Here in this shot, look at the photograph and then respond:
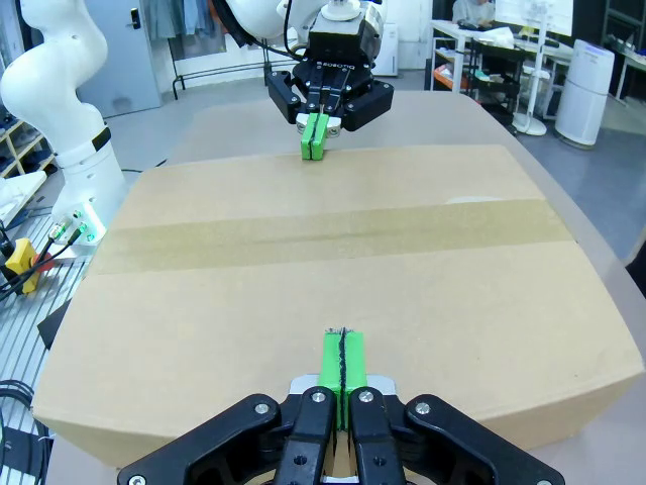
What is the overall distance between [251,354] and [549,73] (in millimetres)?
3217

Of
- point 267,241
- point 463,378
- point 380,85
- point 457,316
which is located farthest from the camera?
point 380,85

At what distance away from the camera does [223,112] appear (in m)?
0.684

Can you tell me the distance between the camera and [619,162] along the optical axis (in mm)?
2263

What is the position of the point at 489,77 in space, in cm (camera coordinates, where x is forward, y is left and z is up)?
(230.1, -122.2, 128.9)

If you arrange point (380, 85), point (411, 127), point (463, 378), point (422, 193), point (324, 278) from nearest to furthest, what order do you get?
1. point (463, 378)
2. point (324, 278)
3. point (422, 193)
4. point (380, 85)
5. point (411, 127)

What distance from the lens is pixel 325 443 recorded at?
85mm

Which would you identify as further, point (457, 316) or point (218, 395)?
point (457, 316)

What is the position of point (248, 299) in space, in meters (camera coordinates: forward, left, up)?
(0.193, 0.040, -0.025)

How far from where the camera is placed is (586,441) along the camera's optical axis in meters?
0.203

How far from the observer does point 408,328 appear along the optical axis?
0.167m

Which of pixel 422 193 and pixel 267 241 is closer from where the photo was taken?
pixel 267 241

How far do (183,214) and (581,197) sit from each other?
242.2cm

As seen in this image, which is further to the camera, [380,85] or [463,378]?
[380,85]

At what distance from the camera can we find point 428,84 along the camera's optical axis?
9.733 ft

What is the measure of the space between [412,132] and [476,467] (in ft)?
1.846

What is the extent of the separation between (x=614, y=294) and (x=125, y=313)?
17.29 inches

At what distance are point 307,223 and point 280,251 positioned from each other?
30mm

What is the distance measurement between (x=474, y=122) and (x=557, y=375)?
57.7 cm

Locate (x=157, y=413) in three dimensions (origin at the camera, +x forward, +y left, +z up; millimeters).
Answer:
(140, 73, -71)

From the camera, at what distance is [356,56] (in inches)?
12.76

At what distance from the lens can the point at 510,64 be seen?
7.362 feet

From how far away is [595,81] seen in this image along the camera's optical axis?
196.4 cm
